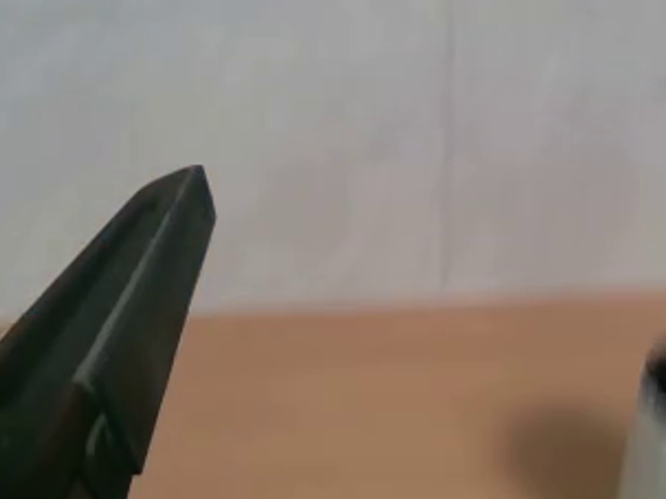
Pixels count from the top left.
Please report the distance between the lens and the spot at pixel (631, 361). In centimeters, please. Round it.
81 centimeters

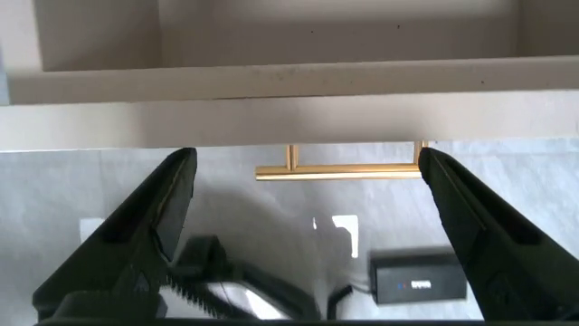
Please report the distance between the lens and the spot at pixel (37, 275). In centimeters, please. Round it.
74 centimeters

